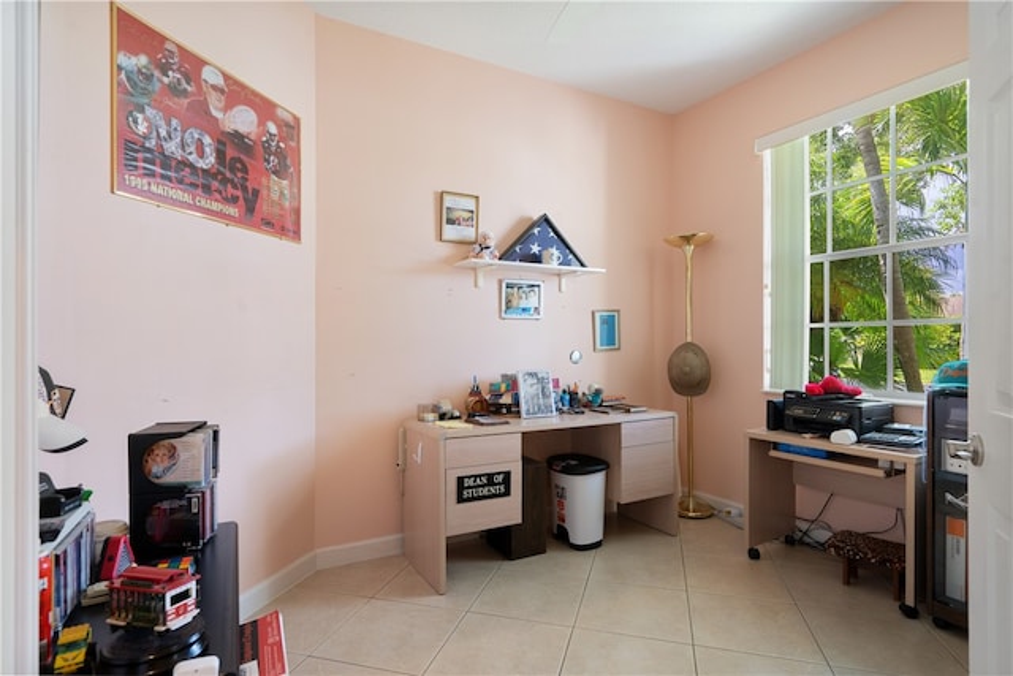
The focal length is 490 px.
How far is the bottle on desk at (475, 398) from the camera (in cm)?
281.6
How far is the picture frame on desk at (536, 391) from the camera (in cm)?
278.3
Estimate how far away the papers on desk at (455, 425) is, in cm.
247.5
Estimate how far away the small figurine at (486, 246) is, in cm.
280.9
